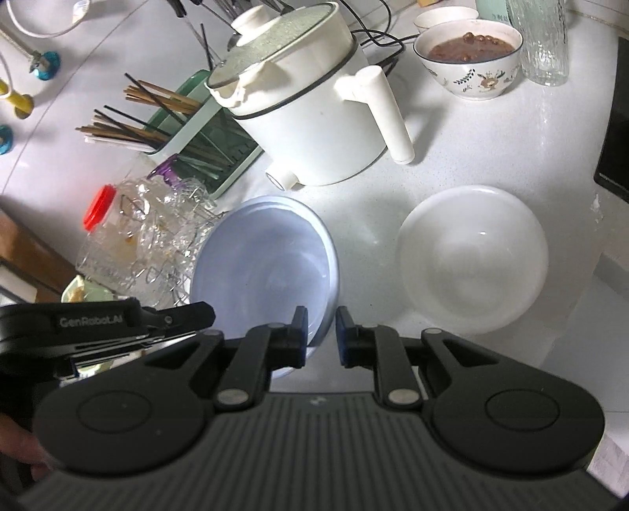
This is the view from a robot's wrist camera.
Is the spot at pixel (451, 191) nearer than 0.1 meters to the camera or not? Yes or no? -> no
Tell me the distance from the viewpoint to the spot at pixel (554, 158). Give it in metres. Round it. Number only. -> 0.22
The spot at pixel (223, 298) nearer to the lens than the spot at pixel (392, 180)? Yes or no? -> yes
